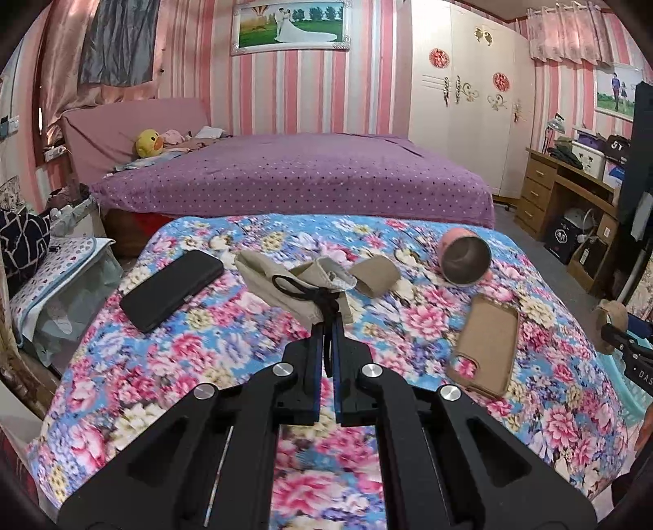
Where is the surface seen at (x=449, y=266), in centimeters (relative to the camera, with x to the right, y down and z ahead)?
(17.4, 0.9, 32.5)

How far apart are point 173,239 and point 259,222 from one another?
0.546 feet

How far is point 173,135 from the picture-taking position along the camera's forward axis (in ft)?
5.512

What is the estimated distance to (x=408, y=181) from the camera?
94.2 centimetres

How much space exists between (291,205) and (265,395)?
962 mm

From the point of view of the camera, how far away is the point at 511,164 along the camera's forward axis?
2092 millimetres

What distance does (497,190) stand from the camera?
226.9cm

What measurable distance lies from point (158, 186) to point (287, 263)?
97.8 centimetres

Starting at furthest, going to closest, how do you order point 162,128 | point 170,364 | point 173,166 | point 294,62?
1. point 294,62
2. point 162,128
3. point 173,166
4. point 170,364

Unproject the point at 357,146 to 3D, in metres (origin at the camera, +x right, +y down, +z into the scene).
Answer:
(0.193, -0.692, 1.438)

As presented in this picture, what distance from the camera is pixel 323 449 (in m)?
0.154

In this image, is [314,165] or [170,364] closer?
[170,364]

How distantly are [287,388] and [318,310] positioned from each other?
0.170 feet

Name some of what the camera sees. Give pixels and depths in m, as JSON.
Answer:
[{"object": "beige face mask", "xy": [284, 282], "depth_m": 0.125}, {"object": "floral table", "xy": [204, 359], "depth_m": 0.218}, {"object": "black phone", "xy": [172, 290], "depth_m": 0.279}, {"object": "purple bed", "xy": [294, 179], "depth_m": 0.941}]

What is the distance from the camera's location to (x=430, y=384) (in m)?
0.200

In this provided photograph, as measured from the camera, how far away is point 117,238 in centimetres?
105.4

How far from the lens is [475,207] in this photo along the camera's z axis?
0.966m

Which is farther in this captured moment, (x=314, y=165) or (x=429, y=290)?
(x=314, y=165)
